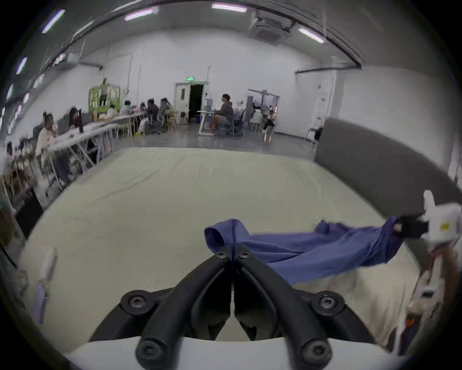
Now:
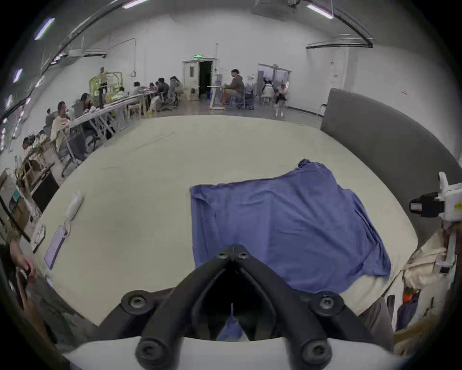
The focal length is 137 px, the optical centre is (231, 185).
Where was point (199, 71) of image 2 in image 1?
[190, 94]
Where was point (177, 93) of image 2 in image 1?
[167, 115]
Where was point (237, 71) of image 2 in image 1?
[227, 96]
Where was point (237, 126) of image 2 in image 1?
[223, 171]
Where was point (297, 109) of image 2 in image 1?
[284, 133]
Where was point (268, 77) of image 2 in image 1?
[257, 102]
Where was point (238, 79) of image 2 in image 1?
[228, 105]
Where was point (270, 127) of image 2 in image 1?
[262, 170]
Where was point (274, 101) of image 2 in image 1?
[263, 127]
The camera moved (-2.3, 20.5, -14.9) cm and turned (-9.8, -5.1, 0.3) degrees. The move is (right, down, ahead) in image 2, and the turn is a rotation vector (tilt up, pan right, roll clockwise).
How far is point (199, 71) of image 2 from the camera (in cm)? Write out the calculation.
Match in image 1: (190, 94)
Lens distortion: too large to triangulate
Estimated depth ≈ 478.1 cm
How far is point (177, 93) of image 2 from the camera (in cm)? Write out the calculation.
Match in image 1: (167, 115)
Lens distortion: too large to triangulate
Estimated depth ≈ 388.9 cm
